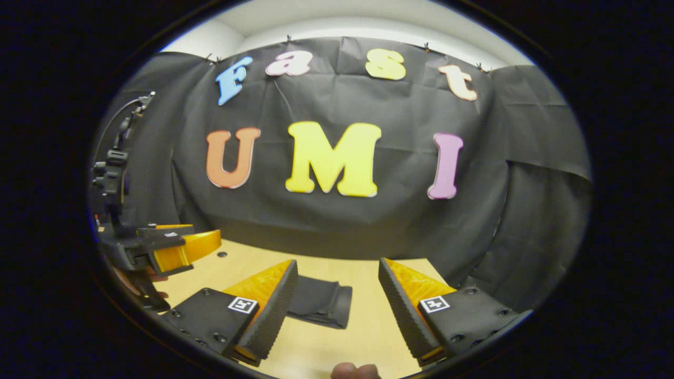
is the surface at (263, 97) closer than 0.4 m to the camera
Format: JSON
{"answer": false}
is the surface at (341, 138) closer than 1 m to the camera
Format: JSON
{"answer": true}
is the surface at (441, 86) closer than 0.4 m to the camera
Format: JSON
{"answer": false}
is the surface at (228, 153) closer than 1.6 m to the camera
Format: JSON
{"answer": true}
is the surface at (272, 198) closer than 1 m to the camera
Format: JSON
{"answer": true}
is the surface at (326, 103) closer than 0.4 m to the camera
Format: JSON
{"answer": false}
